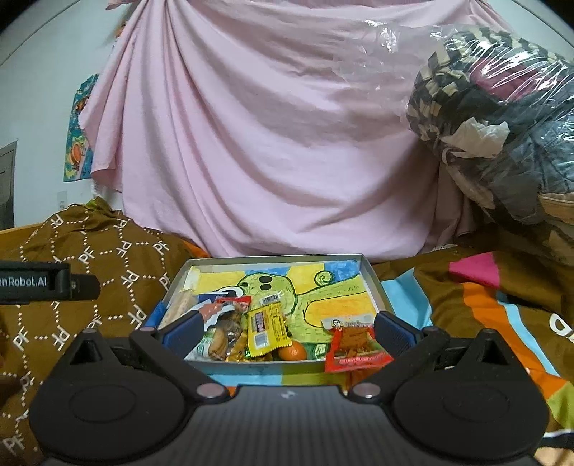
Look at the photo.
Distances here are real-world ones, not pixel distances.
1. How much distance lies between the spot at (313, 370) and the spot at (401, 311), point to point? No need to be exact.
19 cm
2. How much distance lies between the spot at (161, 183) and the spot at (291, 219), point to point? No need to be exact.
31 cm
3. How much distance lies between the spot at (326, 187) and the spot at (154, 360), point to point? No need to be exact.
53 cm
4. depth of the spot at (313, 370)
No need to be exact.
30 cm
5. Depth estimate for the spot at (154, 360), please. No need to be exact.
7 cm
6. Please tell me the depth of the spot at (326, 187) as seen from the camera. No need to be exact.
55 cm
